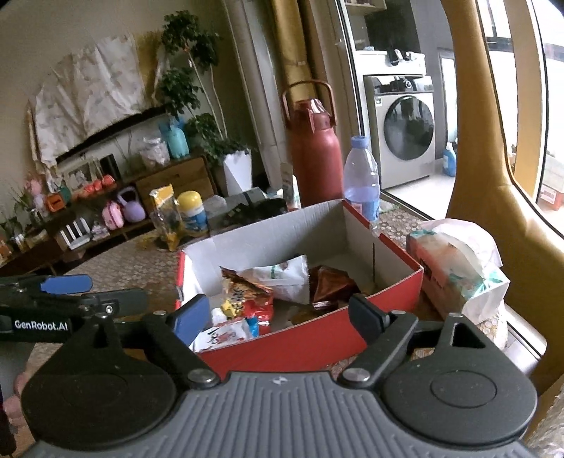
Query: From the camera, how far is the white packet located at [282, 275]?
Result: 36.5 centimeters
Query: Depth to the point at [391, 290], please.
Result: 24.1 centimeters
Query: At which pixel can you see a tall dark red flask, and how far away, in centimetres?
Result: [313, 155], 47.2 centimeters
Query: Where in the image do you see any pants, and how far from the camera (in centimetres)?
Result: no pants in view
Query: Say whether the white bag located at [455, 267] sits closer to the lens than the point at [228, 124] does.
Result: yes
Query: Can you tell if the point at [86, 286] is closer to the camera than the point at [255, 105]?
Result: yes
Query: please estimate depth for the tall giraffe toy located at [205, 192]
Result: tall giraffe toy not visible
